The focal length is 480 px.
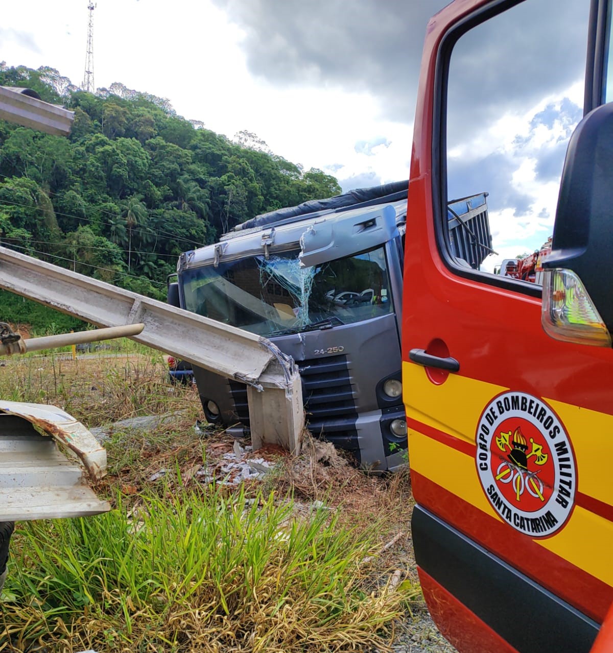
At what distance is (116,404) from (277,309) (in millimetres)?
3054

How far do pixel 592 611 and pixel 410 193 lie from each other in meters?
1.28

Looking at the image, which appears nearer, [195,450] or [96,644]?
[96,644]

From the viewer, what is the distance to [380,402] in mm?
4047

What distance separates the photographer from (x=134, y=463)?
4.03m

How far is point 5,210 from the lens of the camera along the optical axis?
34000 mm

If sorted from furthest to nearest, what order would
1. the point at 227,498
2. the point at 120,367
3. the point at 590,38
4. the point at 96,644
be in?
1. the point at 120,367
2. the point at 227,498
3. the point at 96,644
4. the point at 590,38

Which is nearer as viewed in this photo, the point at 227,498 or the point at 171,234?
the point at 227,498

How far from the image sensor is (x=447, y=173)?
1.58 meters

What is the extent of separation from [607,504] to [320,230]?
11.2 feet

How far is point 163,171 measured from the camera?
44906 millimetres

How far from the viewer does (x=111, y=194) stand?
4247 centimetres

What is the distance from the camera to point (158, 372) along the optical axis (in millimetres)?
7516

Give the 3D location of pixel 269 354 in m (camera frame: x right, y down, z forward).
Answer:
(-0.30, 0.23, 3.95)

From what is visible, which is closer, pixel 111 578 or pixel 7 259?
pixel 111 578

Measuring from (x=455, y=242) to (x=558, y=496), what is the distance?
1.10 m

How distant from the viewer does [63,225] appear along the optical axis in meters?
37.9

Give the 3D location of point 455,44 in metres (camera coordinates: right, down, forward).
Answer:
(0.47, -0.89, 1.52)

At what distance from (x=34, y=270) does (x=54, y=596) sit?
3398mm

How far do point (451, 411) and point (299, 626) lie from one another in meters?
1.15

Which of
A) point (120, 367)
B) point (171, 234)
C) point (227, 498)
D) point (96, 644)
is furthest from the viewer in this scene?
point (171, 234)

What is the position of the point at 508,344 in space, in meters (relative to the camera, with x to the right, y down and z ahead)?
(0.53, 0.05, 1.27)

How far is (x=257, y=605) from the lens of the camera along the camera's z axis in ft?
6.55
